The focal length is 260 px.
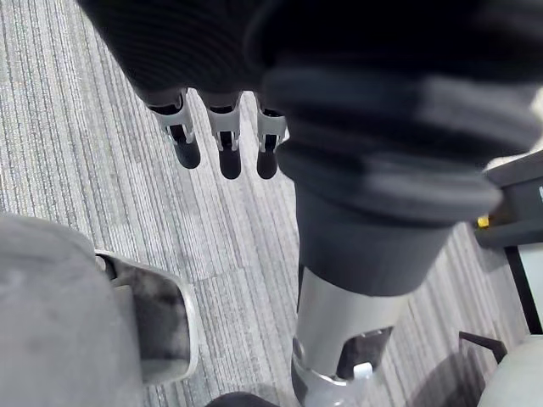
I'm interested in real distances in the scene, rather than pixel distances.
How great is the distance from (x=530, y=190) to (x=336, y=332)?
1.19 meters

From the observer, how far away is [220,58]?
62 mm

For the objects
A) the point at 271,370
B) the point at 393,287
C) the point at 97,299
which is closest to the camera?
the point at 393,287

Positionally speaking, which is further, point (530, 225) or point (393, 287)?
point (530, 225)

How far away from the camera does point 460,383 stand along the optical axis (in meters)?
0.71

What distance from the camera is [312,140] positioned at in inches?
2.30

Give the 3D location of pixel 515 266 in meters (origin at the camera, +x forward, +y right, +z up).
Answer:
(1.156, 1.075, -0.252)

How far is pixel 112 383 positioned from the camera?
9.3 centimetres

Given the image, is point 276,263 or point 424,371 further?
point 424,371

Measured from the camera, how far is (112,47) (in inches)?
2.59

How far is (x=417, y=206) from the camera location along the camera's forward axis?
5.4cm

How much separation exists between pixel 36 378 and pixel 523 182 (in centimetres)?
126.3

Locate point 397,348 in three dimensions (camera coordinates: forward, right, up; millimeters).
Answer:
(601, 279, -321)

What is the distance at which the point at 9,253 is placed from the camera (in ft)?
0.27

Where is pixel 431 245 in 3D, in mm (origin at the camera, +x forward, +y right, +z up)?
(64, 38, -9)

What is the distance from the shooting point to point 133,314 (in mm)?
112

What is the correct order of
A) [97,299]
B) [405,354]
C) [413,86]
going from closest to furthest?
[413,86] < [97,299] < [405,354]

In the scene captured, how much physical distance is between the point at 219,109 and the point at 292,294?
396 millimetres

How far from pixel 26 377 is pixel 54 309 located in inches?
0.78

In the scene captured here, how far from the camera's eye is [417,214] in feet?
0.18

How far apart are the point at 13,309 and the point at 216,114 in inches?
4.17

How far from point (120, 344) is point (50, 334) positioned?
0.03m

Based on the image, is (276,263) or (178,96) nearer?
(178,96)
